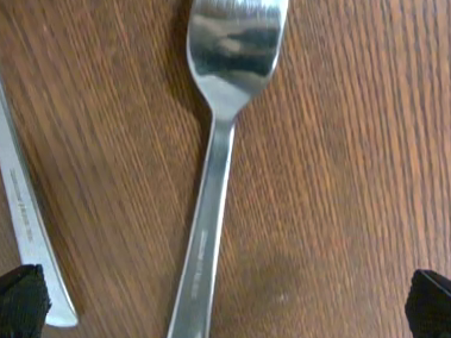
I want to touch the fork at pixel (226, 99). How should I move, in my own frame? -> Your fingertips get to the fork at pixel (226, 99) if you move the hand 0.1 cm to the right, 3.3 cm up and 4.8 cm forward.
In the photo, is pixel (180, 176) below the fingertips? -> No.
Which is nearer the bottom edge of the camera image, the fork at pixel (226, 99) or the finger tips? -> The finger tips are nearer the bottom of the camera image than the fork at pixel (226, 99).
